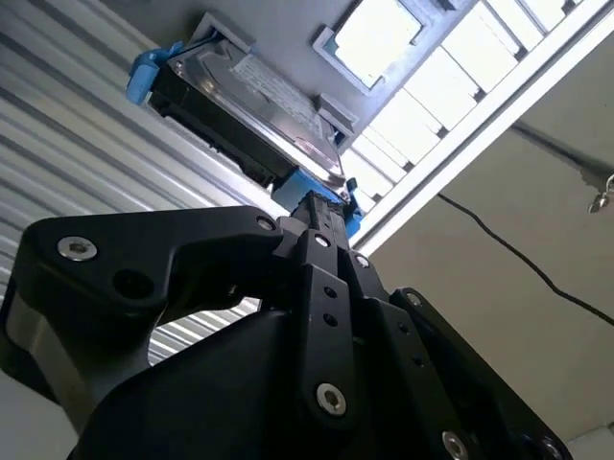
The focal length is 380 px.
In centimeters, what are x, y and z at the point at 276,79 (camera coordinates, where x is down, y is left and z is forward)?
(-10.4, 2.0, 26.3)

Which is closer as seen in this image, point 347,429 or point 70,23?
point 347,429

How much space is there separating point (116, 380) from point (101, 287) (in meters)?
0.016

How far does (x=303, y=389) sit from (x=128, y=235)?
0.049 meters

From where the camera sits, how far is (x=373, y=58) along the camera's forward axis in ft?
0.913

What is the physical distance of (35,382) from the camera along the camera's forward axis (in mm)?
75

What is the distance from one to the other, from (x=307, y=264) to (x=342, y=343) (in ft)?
0.091

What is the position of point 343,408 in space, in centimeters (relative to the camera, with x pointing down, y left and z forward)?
(3.1, -0.7, 6.5)

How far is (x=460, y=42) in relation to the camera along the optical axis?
0.952ft

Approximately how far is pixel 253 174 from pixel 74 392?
4.88 inches

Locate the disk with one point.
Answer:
(260, 91)

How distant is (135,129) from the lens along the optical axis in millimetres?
327

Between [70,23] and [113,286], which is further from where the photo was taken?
[70,23]

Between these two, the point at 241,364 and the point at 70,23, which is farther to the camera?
the point at 70,23

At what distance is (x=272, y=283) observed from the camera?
115mm

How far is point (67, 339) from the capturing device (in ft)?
0.219

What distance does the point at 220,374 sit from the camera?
0.221 feet

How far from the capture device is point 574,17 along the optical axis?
28.2 centimetres
